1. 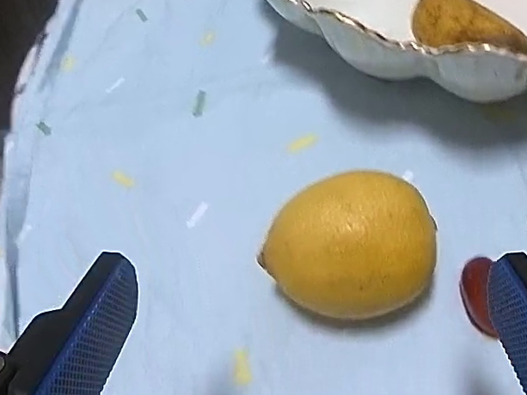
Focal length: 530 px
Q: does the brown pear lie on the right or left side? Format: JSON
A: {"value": "right"}
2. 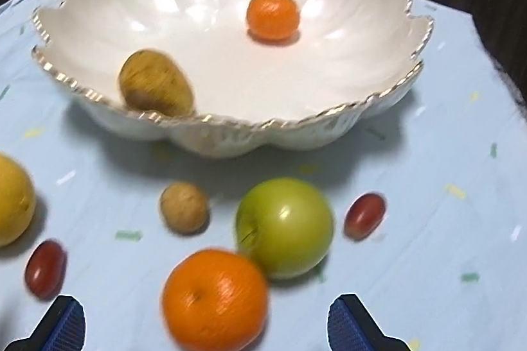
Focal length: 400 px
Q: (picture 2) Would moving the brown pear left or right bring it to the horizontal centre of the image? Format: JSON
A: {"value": "right"}
